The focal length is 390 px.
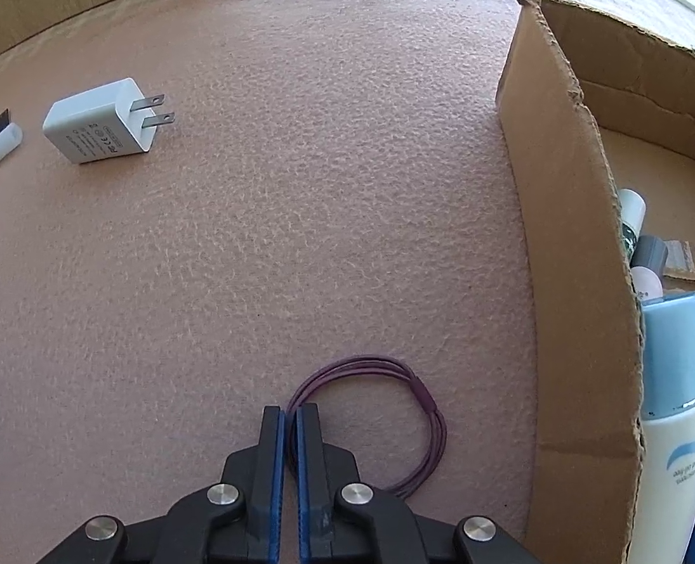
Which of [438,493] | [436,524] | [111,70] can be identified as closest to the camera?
[436,524]

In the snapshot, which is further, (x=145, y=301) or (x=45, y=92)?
(x=45, y=92)

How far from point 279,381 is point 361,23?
0.196 m

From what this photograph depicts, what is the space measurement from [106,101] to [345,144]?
0.106 meters

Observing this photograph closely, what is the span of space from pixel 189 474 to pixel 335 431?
0.054m

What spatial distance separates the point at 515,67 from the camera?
0.423ft

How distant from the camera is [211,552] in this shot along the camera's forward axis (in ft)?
0.191

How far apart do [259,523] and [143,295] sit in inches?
4.13

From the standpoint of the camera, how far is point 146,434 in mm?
120

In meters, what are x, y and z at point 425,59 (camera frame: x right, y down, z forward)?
(0.044, -0.115, 0.178)

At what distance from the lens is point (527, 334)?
0.428 feet

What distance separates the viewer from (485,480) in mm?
114

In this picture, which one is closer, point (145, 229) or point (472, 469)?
point (472, 469)

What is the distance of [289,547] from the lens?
107mm

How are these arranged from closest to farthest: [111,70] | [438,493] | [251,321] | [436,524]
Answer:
[436,524] < [438,493] < [251,321] < [111,70]

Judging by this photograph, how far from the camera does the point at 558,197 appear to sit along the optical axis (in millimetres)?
107

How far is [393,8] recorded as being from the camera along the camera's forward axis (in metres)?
0.196

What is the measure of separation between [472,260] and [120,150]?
0.163 m

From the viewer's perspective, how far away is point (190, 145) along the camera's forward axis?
6.39 inches

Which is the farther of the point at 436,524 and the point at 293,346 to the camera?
the point at 293,346

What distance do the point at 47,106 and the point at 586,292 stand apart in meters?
0.304

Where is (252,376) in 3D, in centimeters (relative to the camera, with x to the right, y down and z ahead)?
(-3.2, 3.2, 12.7)

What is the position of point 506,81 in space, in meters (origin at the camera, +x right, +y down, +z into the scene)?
(0.070, -0.086, 0.143)
